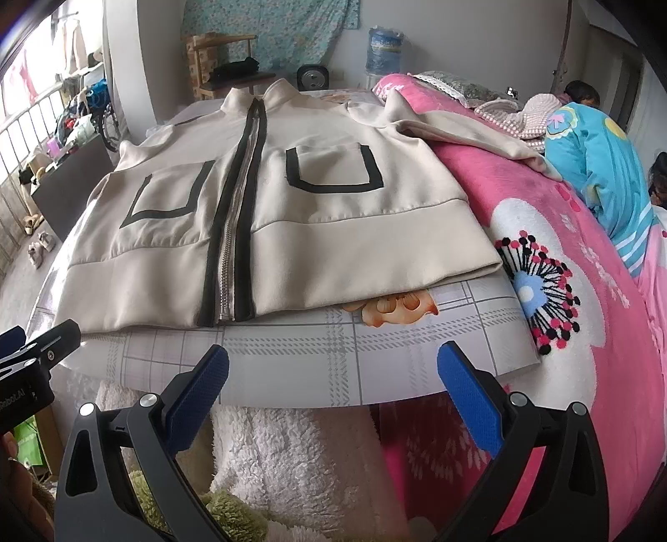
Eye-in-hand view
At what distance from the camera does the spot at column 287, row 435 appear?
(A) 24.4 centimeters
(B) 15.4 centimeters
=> (B) 15.4 centimeters
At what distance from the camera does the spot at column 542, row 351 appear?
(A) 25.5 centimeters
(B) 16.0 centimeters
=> (B) 16.0 centimeters
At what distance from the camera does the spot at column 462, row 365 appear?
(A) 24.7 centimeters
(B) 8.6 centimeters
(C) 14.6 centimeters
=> (B) 8.6 centimeters
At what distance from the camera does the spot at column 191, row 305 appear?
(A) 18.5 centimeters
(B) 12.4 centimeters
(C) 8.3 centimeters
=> (A) 18.5 centimeters
